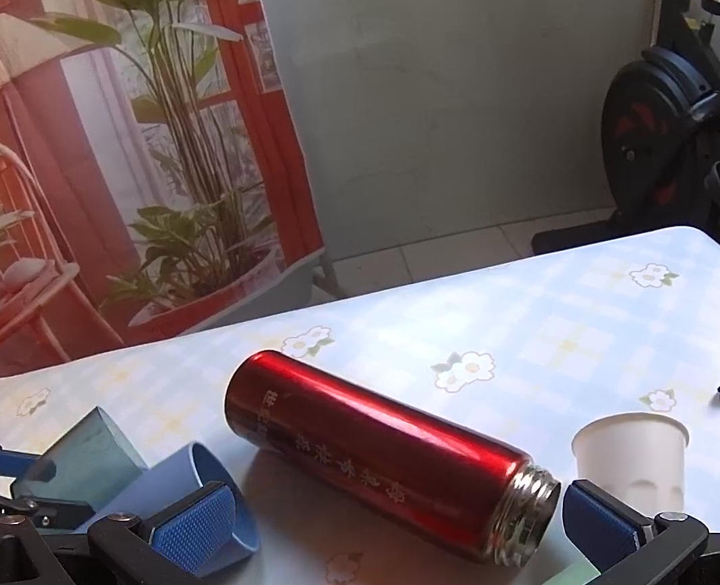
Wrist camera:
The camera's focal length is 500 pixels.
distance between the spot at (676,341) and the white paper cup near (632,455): 17.2 centimeters
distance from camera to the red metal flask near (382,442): 24.6 centimeters
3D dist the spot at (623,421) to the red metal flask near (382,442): 12.1 centimeters
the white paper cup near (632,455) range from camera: 20.5 centimeters
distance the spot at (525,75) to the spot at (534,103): 8.6 centimeters
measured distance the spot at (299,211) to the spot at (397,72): 45.9 centimeters
